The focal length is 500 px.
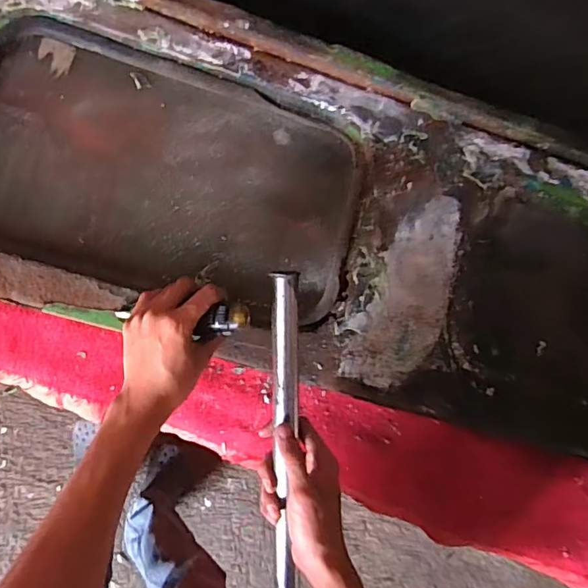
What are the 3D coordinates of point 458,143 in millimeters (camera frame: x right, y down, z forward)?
(197, -187, 640)

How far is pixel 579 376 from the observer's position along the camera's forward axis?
67.0 cm

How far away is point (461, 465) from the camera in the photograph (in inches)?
25.95

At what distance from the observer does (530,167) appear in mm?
667

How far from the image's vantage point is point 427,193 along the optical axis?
622 mm

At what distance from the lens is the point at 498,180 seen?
655mm

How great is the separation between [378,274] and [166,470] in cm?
82.0

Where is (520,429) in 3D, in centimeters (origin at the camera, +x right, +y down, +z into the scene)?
(25.7, 15.6, 64.2)

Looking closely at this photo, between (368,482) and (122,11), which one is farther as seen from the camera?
(368,482)

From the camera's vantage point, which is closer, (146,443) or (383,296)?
(146,443)

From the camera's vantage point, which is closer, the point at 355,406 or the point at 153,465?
the point at 355,406

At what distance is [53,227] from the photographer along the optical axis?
0.497 m

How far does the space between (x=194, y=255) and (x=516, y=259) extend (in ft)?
1.276

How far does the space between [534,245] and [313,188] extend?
28.1 cm

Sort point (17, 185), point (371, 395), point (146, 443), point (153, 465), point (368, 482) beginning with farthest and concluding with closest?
point (153, 465)
point (368, 482)
point (371, 395)
point (17, 185)
point (146, 443)

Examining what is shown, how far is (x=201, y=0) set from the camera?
0.523 meters

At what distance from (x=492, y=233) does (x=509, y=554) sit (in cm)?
41.8

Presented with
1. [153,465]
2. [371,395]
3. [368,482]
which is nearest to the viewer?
[371,395]

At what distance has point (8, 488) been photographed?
1.081m

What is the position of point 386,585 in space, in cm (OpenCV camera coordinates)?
(21.9, 73.0, 135.4)

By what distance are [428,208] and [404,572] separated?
1106 mm

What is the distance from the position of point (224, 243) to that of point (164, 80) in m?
0.202

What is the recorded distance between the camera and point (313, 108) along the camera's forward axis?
0.585 m
